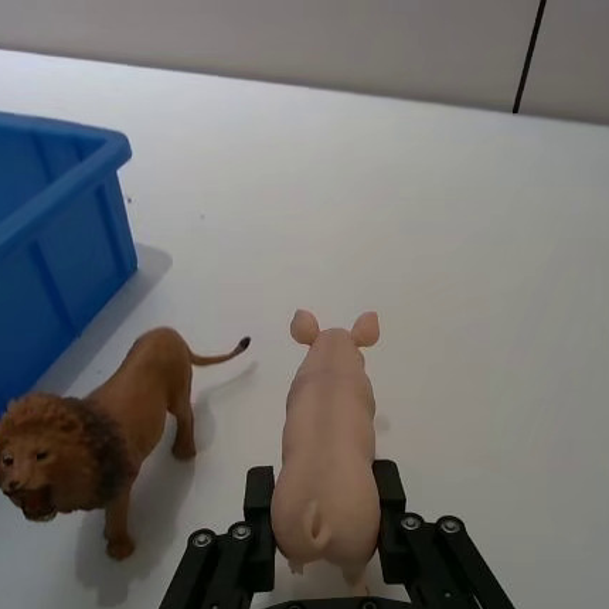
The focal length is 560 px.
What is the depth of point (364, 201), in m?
0.354
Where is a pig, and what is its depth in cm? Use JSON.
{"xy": [326, 510], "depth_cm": 14.7}
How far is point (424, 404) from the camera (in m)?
0.238
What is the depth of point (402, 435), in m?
0.227
